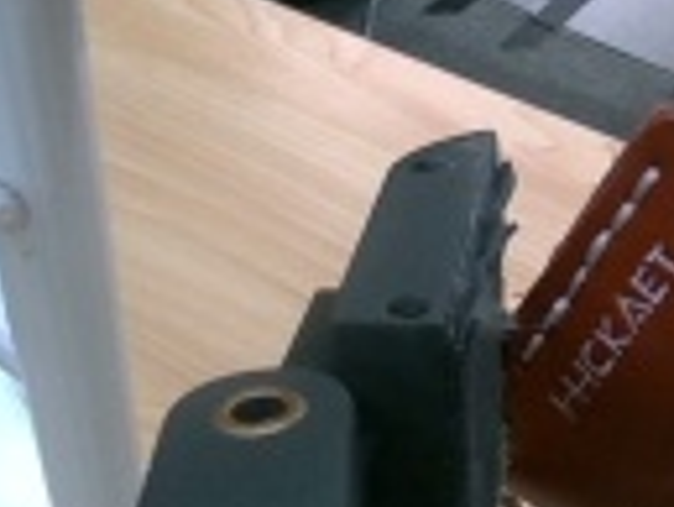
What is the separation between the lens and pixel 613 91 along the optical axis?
155.9 cm

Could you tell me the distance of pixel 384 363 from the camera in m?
0.074

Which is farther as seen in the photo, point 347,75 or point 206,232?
point 347,75

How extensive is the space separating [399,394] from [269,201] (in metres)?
0.330

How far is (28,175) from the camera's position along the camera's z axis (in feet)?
0.637

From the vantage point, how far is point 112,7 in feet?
1.599

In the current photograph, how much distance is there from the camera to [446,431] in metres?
0.074

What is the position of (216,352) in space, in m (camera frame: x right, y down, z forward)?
(-0.033, 0.029, 0.353)

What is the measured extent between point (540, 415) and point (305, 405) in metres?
0.027

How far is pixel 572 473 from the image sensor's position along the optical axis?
9.1cm

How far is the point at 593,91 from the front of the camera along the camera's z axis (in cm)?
155.6

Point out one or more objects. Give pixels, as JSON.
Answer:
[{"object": "green rope keychain", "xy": [671, 326]}]

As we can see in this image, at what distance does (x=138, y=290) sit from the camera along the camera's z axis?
0.371m

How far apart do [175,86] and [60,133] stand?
264 mm

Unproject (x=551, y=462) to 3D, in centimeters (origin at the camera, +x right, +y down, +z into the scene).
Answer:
(1.8, 1.7, 9.2)

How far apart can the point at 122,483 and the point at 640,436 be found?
0.179 meters
